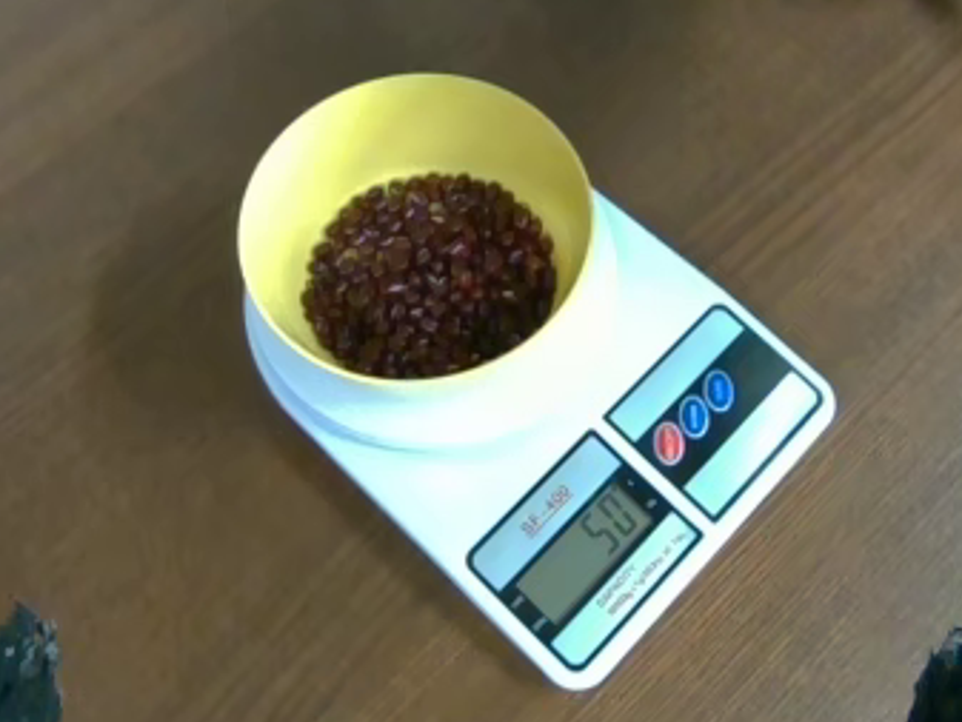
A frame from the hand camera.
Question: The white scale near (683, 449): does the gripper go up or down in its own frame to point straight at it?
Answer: down

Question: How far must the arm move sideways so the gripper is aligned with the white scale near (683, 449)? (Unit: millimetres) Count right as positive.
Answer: 69

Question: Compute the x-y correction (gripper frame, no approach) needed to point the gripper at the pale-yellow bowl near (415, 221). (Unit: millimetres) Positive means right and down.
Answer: (-31, 36)

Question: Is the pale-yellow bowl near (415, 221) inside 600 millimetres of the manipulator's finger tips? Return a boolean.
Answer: true

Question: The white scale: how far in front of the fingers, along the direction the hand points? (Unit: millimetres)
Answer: 223

